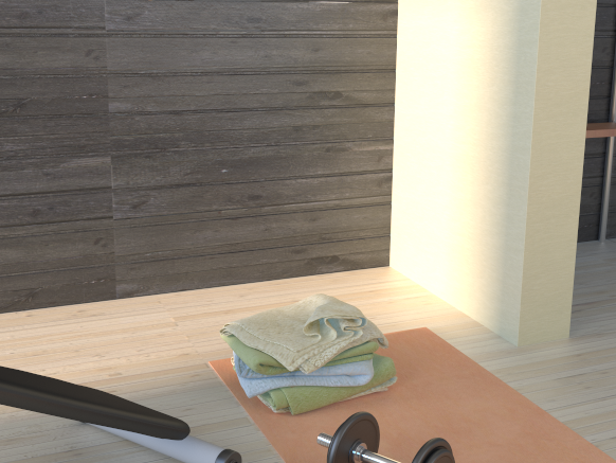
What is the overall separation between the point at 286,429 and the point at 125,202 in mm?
1168

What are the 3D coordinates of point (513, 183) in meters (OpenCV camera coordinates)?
(0.62, -0.14, 2.80)

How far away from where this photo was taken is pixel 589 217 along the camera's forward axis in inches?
156

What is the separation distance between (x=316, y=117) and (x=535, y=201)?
3.13 feet

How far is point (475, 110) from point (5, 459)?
5.52 feet

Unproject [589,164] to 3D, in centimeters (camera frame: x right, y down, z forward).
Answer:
(119, -28, 390)

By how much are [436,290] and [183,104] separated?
3.56 feet

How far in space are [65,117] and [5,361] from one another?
792 mm

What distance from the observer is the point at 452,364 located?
2.73m

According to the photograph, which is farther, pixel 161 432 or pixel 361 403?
pixel 361 403

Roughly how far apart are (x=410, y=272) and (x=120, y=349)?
1.14 metres

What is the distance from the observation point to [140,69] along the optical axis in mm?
3104

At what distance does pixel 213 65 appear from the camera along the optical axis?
319 cm

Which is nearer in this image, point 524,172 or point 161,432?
point 161,432

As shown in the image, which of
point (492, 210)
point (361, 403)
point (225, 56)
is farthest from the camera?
point (225, 56)

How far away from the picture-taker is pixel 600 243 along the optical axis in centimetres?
398

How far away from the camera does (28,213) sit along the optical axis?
122 inches

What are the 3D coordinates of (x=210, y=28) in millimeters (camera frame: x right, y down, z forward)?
(-323, -676, 3152)

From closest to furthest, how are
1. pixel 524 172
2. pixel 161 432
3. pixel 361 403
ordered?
pixel 161 432 < pixel 361 403 < pixel 524 172

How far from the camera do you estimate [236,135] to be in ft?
10.8

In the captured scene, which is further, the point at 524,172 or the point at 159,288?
the point at 159,288

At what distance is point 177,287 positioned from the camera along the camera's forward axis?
11.0 ft

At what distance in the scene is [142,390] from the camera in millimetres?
2583
